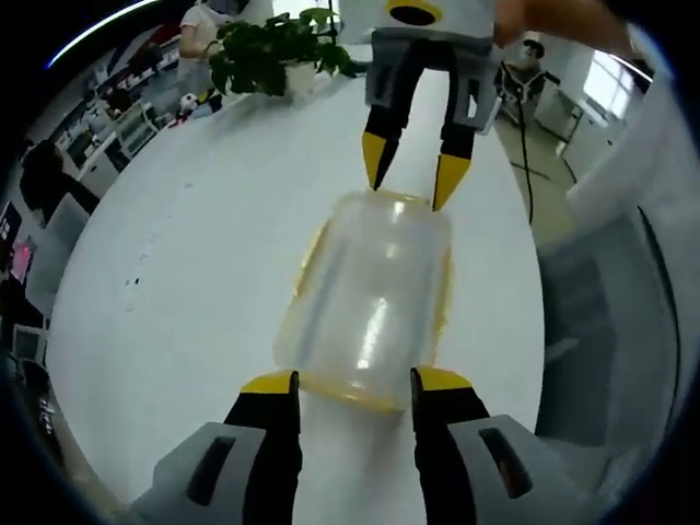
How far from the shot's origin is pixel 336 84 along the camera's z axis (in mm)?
559

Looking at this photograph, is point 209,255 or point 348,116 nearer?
point 209,255

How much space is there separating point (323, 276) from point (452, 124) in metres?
0.193

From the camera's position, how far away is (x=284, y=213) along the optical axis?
298mm

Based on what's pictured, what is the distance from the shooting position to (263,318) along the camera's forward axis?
22.8 cm

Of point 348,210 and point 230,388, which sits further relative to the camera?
point 348,210

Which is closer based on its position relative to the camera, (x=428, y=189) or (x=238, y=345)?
(x=238, y=345)

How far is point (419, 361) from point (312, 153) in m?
0.352

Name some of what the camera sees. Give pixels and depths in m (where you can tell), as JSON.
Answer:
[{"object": "potted plant", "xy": [268, 53]}, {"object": "clear plastic food container", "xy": [369, 296]}, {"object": "white round table", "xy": [186, 263], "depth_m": 0.264}]

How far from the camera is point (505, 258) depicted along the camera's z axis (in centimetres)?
25.6

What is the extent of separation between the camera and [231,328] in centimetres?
22.2

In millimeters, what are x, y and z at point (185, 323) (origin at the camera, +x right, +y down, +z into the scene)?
(-210, 74, 223)

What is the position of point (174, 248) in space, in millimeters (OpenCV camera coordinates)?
(-280, -22, 278)

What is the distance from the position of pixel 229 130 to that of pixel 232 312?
18.82 inches

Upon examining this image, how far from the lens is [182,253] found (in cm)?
27.3

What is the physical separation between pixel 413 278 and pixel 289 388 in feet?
0.626

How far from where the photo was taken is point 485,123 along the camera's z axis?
0.376ft

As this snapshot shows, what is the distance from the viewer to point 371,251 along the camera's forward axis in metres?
0.266
